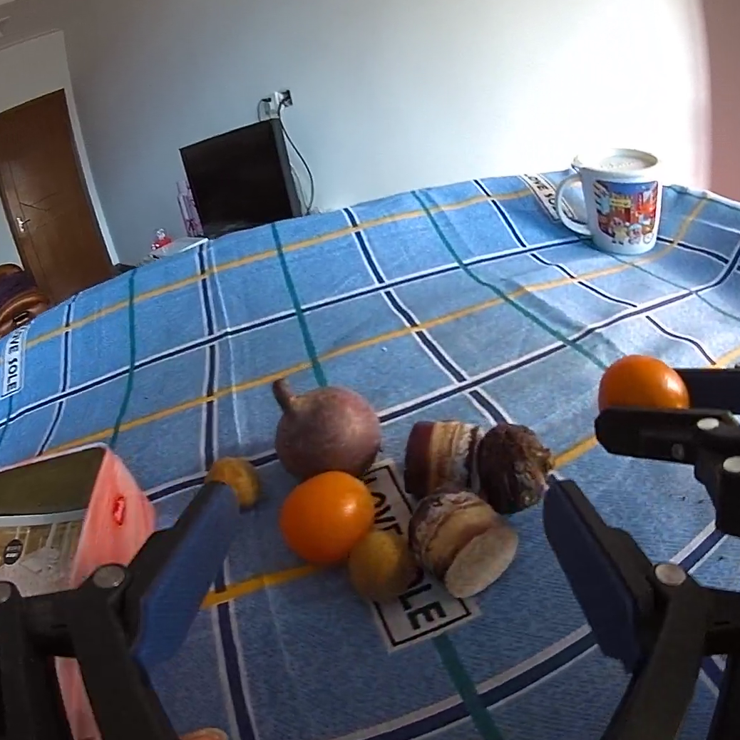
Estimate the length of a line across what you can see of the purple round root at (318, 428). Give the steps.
True size ≈ 4.8 cm
Edges: (275, 431), (380, 426)
Size in the image = √((380 − 275)² + (431 − 426)²) = 105 px
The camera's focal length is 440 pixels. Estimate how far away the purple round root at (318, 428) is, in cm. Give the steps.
Distance = focal length × true size ÷ size in the image = 440 × 4.8 ÷ 105 = 20.1 cm
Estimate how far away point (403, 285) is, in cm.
38.3
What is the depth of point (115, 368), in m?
0.331
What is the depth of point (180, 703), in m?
0.115
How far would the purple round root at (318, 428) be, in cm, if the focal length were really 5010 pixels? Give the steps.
Distance = focal length × true size ÷ size in the image = 5010 × 4.8 ÷ 105 = 229.0 cm
